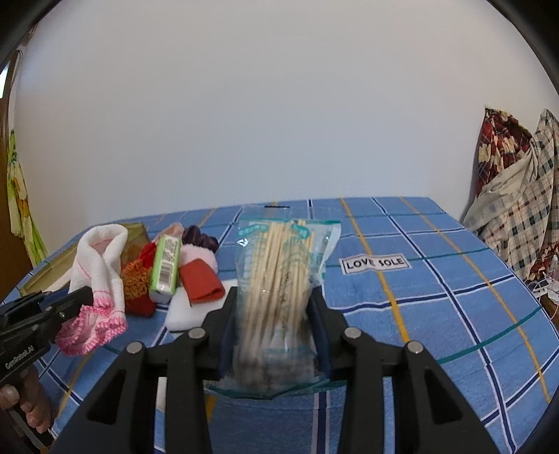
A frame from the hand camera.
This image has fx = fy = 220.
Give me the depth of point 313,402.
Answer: approximately 12.3 centimetres
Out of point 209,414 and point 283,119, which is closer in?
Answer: point 209,414
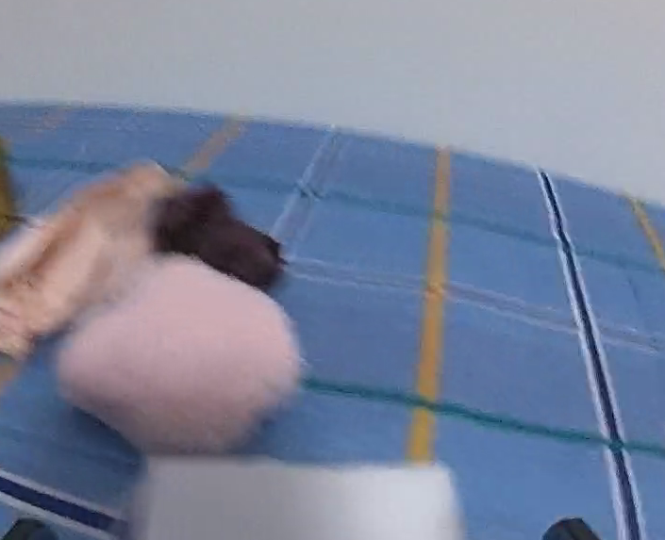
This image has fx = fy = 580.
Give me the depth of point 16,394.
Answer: approximately 19.8 centimetres
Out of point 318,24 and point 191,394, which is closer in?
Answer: point 191,394
